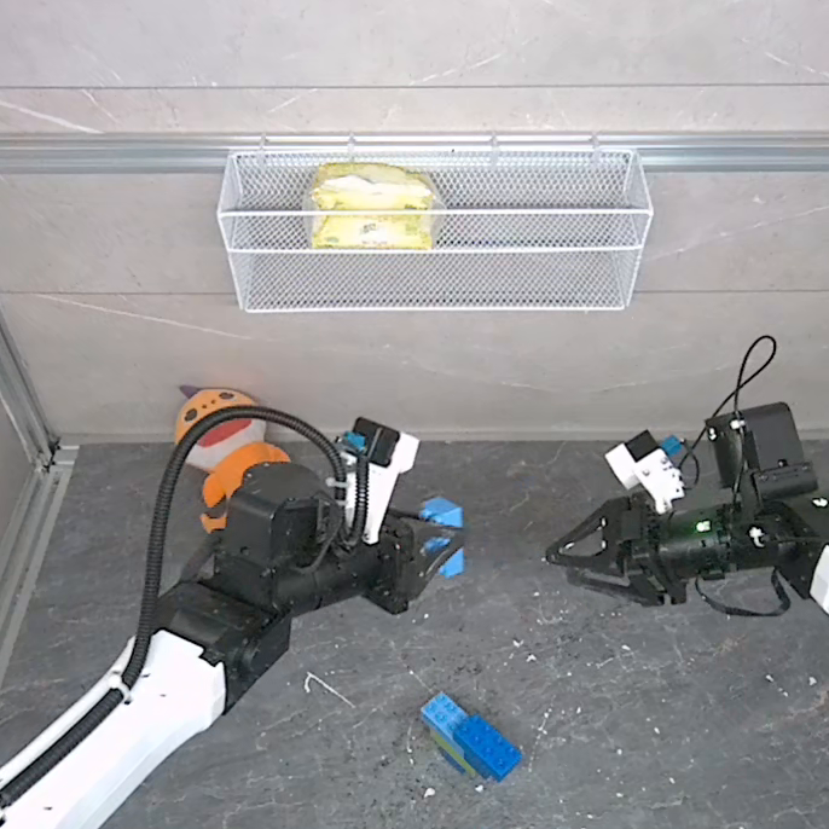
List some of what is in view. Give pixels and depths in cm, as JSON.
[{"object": "white wire mesh basket", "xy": [351, 232], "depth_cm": 88.3}]
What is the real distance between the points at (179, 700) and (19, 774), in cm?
9.7
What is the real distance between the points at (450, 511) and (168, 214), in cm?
52.1
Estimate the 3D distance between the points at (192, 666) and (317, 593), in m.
0.14
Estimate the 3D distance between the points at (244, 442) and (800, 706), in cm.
73.1
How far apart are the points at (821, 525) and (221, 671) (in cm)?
41.2
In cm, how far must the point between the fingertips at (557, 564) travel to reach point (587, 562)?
5.8
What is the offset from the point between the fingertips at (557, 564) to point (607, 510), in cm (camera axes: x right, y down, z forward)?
3.4, -4.9, -5.1
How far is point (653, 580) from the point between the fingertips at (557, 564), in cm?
9.7
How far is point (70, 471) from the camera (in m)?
1.22
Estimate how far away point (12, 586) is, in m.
1.11
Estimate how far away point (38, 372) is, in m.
1.18
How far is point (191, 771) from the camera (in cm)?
92.7
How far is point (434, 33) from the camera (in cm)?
84.9
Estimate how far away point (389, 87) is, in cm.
89.3
